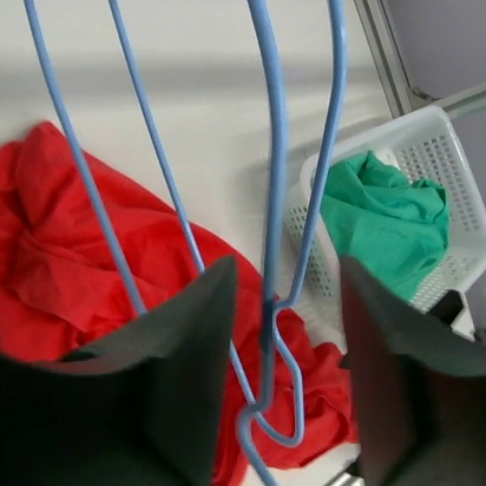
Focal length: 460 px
Q: Lateral shift needed to align the end effector with the red garment at <14, 274> (centimetres)? Answer in JSON. Use signs: + is right.
A: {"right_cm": -23.2}
Q: What is the remaining forward travel for the fingers to reach the red garment at <14, 274> (centimetres)? Answer in JSON.
A: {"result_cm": 12.1}
